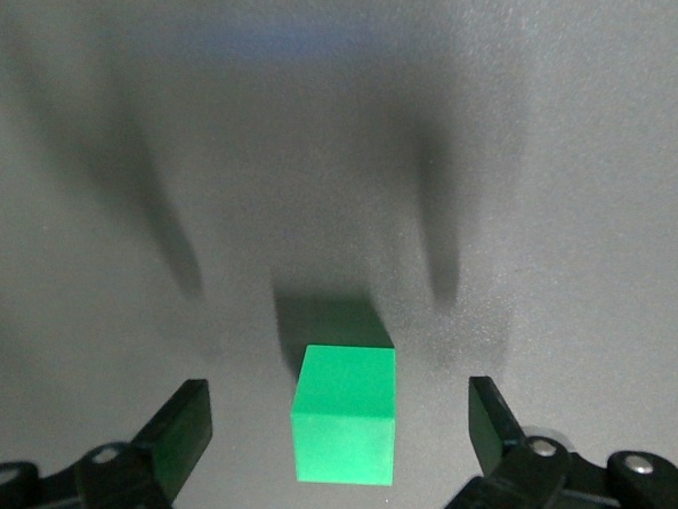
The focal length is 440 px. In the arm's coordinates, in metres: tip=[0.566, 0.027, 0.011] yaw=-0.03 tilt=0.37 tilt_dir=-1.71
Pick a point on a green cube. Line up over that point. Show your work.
Green cube: pixel (346, 429)
Where the gripper would land: (341, 407)
Offset right in the image ≈ 0.004 m
Offset up in the image ≈ 0.006 m (measured in the arm's xy plane; from this camera angle, the point appears below the landing spot)
Image right, in the arm's axes = (cos(yaw), sin(yaw)) = (cos(-0.03), sin(-0.03)) = (1.000, -0.030)
Image up, in the arm's axes = (-sin(yaw), cos(yaw)) = (0.030, 1.000)
Move = offset right * image right + offset up * image up = 0.004 * (1.000, -0.030) + 0.006 * (0.030, 1.000) = (0.004, 0.006) m
Target = tip + move = (0.566, 0.027) + (0.004, 0.006) = (0.570, 0.033) m
Distance to move = sqrt(0.004^2 + 0.006^2) = 0.007 m
Lined up already (within 0.02 m)? 0.007 < 0.02, so yes
